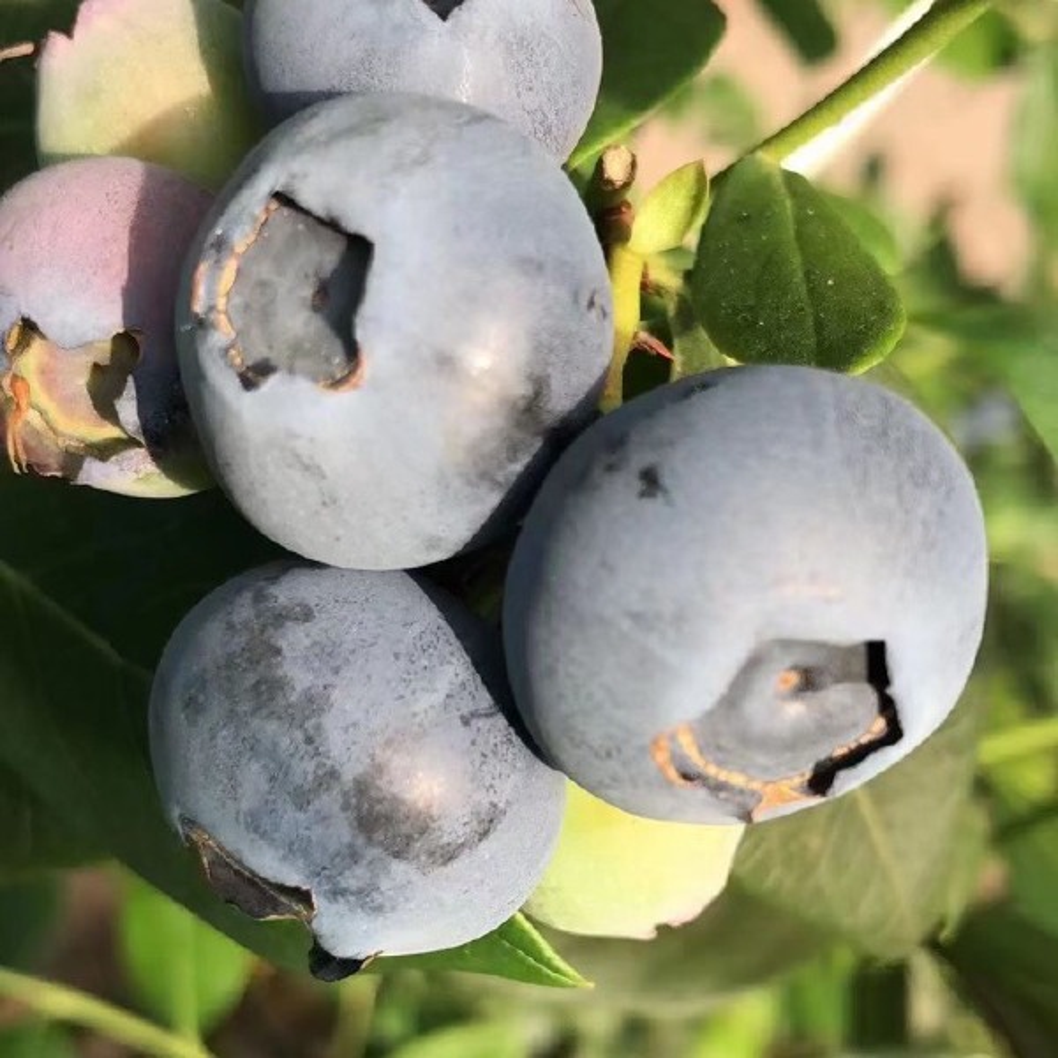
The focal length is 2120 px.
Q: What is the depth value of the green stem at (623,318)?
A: 8.4 centimeters
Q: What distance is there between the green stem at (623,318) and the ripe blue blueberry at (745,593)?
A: 1.8 centimeters
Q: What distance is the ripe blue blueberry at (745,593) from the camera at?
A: 7.0 centimeters
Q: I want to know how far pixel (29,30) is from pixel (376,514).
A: 4.4 centimeters
